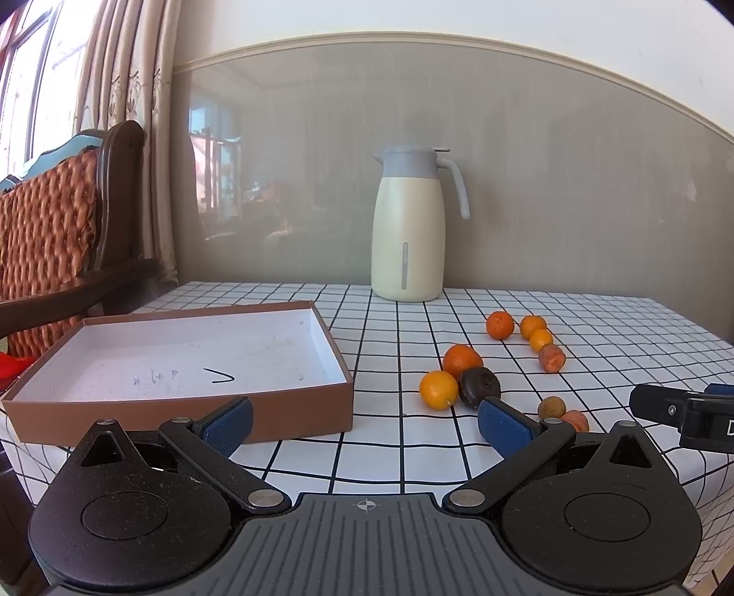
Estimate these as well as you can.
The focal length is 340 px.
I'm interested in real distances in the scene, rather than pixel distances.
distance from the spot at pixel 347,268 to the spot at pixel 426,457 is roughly 53 centimeters
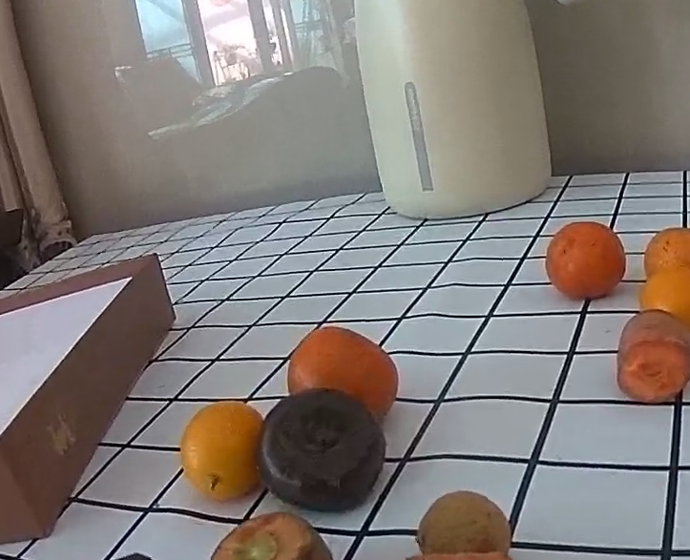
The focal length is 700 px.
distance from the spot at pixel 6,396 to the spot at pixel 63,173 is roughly 53 centimeters
